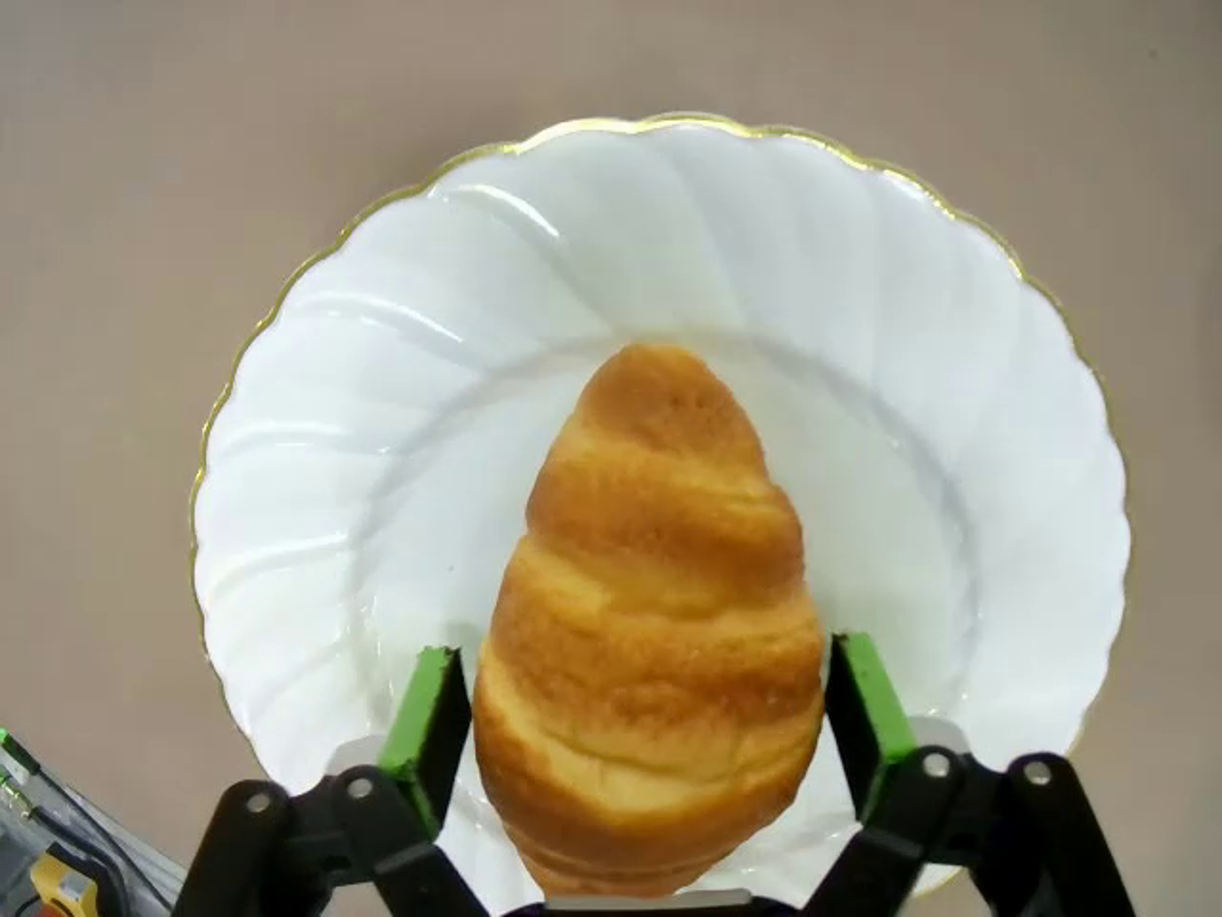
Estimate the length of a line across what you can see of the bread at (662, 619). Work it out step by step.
Real size: about 6.0 cm
Opposite edges: (491, 619), (820, 619)
Apparent size = 820 - 491 = 329 px
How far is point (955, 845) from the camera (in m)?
0.085
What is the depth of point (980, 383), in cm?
11.9
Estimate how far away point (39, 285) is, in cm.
13.6
